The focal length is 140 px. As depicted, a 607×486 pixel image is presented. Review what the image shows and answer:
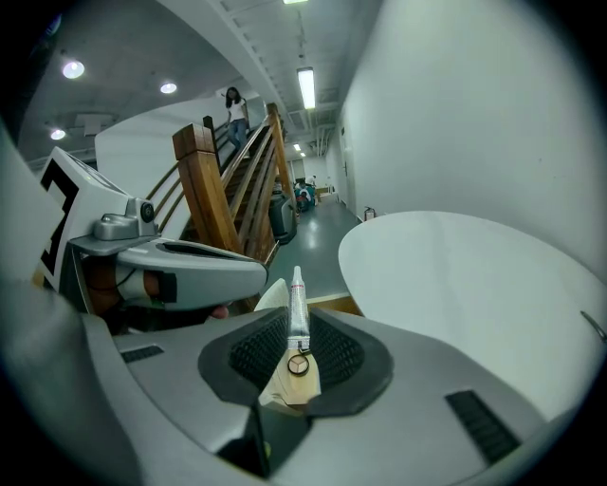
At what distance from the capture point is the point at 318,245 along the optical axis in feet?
6.897

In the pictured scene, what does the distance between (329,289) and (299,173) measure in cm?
461.3

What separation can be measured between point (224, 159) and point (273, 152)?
1.386 m

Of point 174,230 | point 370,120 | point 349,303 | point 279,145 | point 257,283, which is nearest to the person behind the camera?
point 257,283

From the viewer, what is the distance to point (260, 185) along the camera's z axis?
1424mm

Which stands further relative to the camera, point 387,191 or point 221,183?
point 387,191

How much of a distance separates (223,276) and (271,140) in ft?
8.276

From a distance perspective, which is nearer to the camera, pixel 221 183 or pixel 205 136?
pixel 205 136

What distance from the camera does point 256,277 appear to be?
10.1 cm

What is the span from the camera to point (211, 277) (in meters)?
0.076

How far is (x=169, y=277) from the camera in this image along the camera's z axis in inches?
2.27

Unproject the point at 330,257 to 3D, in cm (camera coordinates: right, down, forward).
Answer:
(36.4, 20.9, 175.2)

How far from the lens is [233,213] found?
3.024 feet

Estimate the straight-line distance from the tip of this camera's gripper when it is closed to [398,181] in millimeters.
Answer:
1373

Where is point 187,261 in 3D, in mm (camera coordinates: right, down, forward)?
(-65, 12, 69)

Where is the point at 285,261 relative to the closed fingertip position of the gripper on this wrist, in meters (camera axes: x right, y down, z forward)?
(-0.212, 0.228, 1.822)

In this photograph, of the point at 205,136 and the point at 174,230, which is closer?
the point at 205,136

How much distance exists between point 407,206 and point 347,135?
2.092 m

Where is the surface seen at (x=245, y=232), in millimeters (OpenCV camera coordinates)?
(-477, -75, 1179)

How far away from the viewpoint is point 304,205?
4.043m

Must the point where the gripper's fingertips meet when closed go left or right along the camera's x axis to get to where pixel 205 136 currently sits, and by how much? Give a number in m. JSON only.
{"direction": "left", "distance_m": 0.494}

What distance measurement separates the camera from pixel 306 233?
2.553 metres

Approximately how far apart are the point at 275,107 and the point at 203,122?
153.3 centimetres

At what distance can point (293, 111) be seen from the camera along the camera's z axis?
2429 millimetres

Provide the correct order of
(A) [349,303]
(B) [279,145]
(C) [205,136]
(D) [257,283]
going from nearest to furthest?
(D) [257,283] < (A) [349,303] < (C) [205,136] < (B) [279,145]

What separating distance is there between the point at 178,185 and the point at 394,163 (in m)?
2.791

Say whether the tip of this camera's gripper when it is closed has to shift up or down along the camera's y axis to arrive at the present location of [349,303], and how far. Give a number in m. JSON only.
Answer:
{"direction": "down", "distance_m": 0.104}
